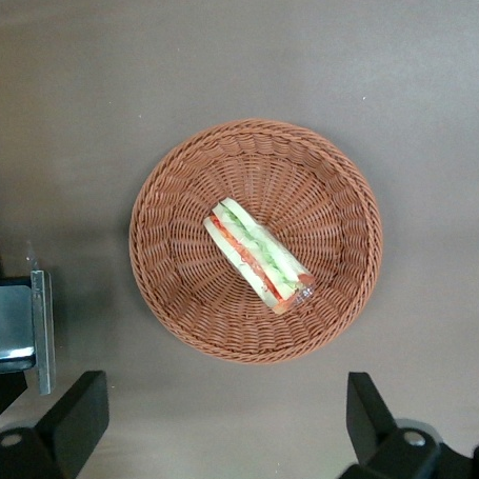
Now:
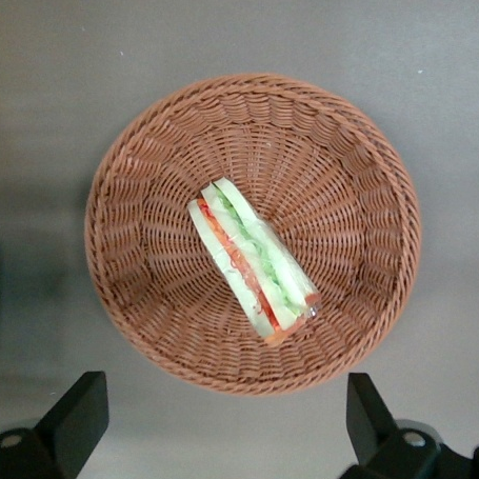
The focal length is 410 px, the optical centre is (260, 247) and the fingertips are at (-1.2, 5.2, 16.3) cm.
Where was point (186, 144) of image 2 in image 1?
[196, 176]
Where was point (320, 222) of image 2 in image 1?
[305, 221]
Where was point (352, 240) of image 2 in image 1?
[332, 232]
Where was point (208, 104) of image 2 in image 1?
[210, 146]
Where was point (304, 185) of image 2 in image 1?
[289, 195]
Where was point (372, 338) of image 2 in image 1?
[357, 304]
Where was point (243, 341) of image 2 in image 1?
[259, 323]
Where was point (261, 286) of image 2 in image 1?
[265, 272]
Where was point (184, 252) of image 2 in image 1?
[205, 258]
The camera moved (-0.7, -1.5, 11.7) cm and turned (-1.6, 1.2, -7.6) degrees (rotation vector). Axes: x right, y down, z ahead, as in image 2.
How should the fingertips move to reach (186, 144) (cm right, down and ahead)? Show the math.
In image 1: (196, 176)
Lens distortion: small
Without the rotation = (196, 176) rotated by (1.6, -1.2, 7.6) degrees = (198, 155)
Parallax in x = 198 - 186 = 12 px
Pixels from centre = 198 - 260 = -62 px
Depth = (focal length * move right - pixels from centre * move ahead) / parallax = (410 * (-0.7) - (-62) * 11.7) / 12 = (-287 - (-725.4)) / 12 = 438.4 / 12 = 36.5 cm
Right of the camera = (x - centre x) * depth / focal length = (186 - 260) * 36.5 / 410 = -6.6 cm
Down from the camera = (y - centre y) * depth / focal length = (144 - 247) * 36.5 / 410 = -9.2 cm
From the fingertips = (right, down, depth) - fingertips = (-6.6, -9.2, 36.5) - (-1.2, 5.2, 16.3) = (-5.4, -14.4, 20.2) cm
Between the fingers? no
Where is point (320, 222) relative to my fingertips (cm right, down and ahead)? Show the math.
In image 1: (305, 221)
Lens distortion: small
Without the rotation = (305, 221) rotated by (1.6, -1.2, 7.6) degrees = (300, 215)
Parallax in x = 300 - 320 = -20 px
Pixels from centre = 300 - 260 = 40 px
Depth = (focal length * move right - pixels from centre * move ahead) / parallax = (410 * (-0.7) - 40 * 11.7) / (-20) = (-287 - 468) / (-20) = -755 / (-20) = 37.8 cm
Right of the camera = (x - centre x) * depth / focal length = (320 - 260) * 37.8 / 410 = 5.5 cm
Down from the camera = (y - centre y) * depth / focal length = (222 - 247) * 37.8 / 410 = -2.3 cm
From the fingertips = (right, down, depth) - fingertips = (5.5, -2.3, 37.8) - (-1.2, 5.2, 16.3) = (6.7, -7.5, 21.5) cm
Between the fingers? no
